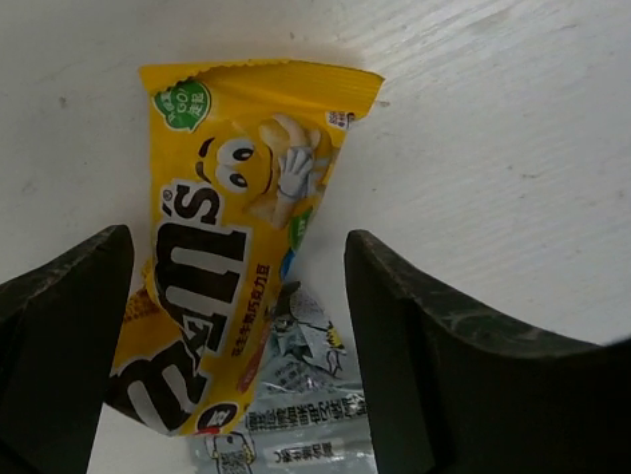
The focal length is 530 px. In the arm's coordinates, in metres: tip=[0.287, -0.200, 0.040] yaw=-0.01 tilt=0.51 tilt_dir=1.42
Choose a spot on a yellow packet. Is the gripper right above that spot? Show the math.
Yellow packet: at (237, 165)
Spot straight below the gripper: (235, 240)
Gap right in the picture ≈ 0.001 m
Gap up in the picture ≈ 0.024 m
Picture right, in the arm's axes = (cos(yaw), sin(yaw)) = (cos(-0.01), sin(-0.01)) = (1.000, -0.010)
Picture up, in the arm's axes = (-sin(yaw), cos(yaw)) = (0.010, 1.000)
Move = gap right × picture right + gap up × picture up = 0.001 × (1.000, -0.010) + 0.024 × (0.010, 1.000) = (0.001, 0.024) m
Goal = tip + move = (0.287, -0.200) + (0.001, 0.024) = (0.288, -0.176) m
Distance to move = √(0.001² + 0.024²) = 0.024 m
Lined up (within 0.02 m)? 0.024 ≥ 0.02, so no
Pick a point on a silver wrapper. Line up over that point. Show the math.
Silver wrapper: at (298, 425)
Spot straight below the gripper: (235, 240)
Gap right in the picture ≈ 0.022 m
Gap up in the picture ≈ -0.082 m
Picture right, in the arm's axes = (cos(yaw), sin(yaw)) = (cos(-0.01), sin(-0.01)) = (1.000, -0.010)
Picture up, in the arm's axes = (-sin(yaw), cos(yaw)) = (0.010, 1.000)
Move = gap right × picture right + gap up × picture up = 0.022 × (1.000, -0.010) + (-0.082) × (0.010, 1.000) = (0.021, -0.082) m
Goal = tip + move = (0.287, -0.200) + (0.021, -0.082) = (0.308, -0.282) m
Distance to move = √(0.021² + (-0.082)²) = 0.085 m
Already lined up (within 0.02 m)? 0.085 ≥ 0.02, so no
